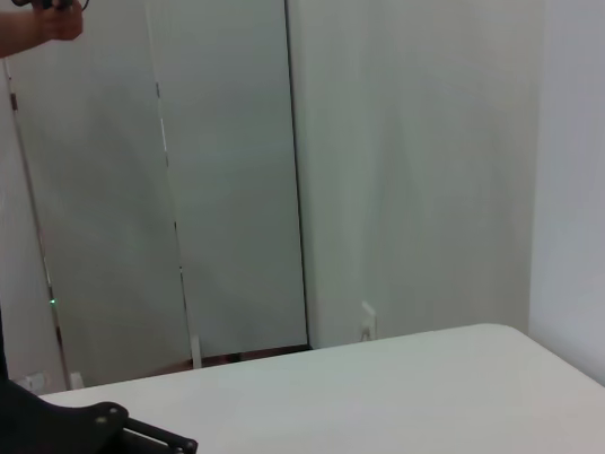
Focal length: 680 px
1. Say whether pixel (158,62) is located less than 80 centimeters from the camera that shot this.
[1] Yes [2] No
2
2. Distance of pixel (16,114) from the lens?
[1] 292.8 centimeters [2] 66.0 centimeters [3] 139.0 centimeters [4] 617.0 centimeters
3
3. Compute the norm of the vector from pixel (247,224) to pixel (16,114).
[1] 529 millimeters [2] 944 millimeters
1
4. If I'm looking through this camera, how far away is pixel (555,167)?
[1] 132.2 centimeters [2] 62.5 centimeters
2
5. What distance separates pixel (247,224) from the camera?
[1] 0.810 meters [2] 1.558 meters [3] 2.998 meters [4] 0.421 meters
2
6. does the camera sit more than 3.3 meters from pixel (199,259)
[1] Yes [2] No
2
